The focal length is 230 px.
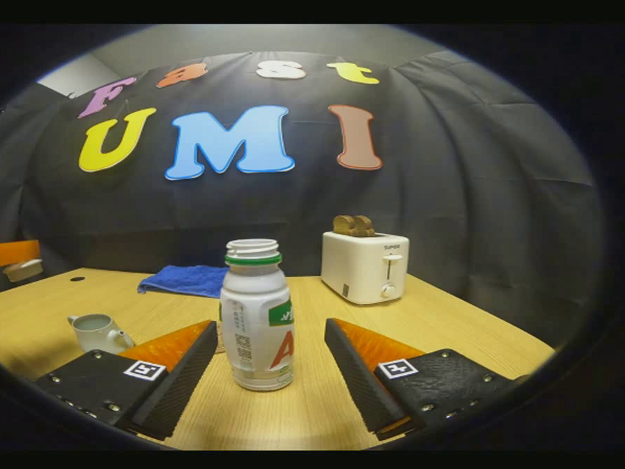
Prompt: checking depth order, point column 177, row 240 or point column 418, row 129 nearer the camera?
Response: Going with point column 177, row 240.

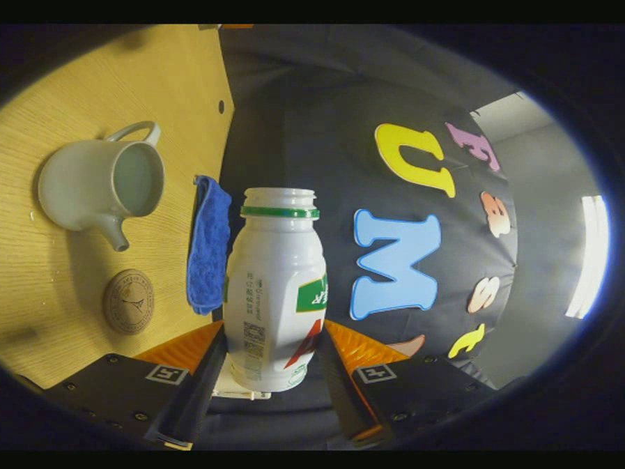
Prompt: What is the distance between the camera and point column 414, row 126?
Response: About 62.3 cm from the camera.

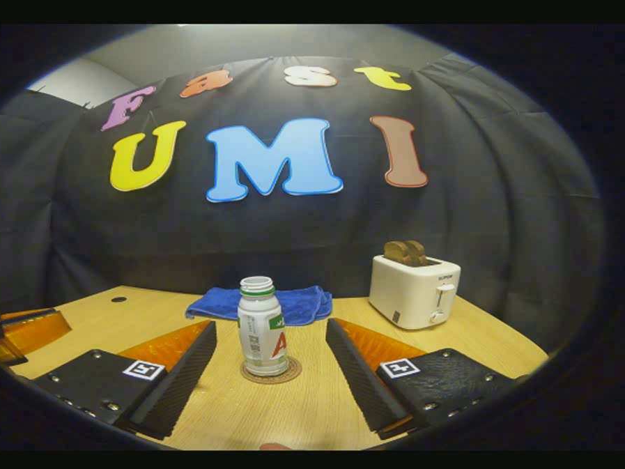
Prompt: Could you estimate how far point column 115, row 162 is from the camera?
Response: It's roughly 56.2 cm from the lens.

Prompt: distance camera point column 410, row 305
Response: It's roughly 39.3 cm from the lens.

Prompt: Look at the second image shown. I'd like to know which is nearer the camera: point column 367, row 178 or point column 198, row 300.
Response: Point column 198, row 300 is in front.

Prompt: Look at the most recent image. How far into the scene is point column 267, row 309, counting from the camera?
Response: Its depth is about 25.5 cm.

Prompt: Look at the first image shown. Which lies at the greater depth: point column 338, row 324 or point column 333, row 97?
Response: The more distant is point column 333, row 97.

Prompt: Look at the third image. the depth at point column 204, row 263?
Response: 60.0 cm.

